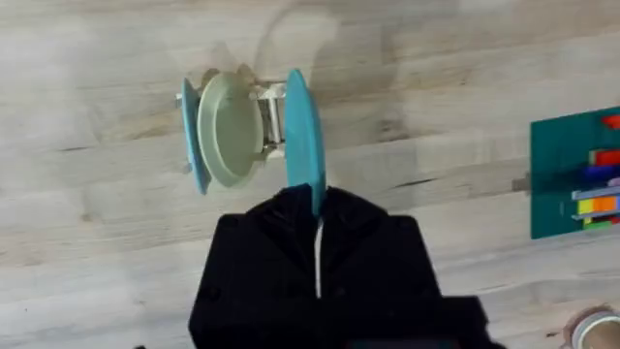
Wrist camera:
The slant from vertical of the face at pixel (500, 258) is 90 deg.
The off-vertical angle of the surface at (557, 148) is 89 deg.
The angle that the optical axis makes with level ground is 74 deg.
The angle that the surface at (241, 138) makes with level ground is 68 deg.
